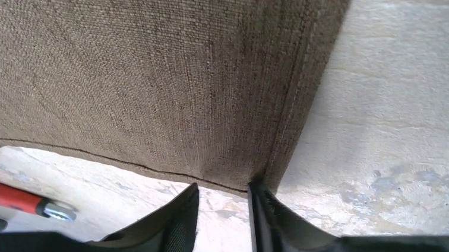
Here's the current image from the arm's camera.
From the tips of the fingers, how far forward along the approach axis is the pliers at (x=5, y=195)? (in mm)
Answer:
51 millimeters
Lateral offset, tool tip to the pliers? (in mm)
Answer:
left by 228 millimeters
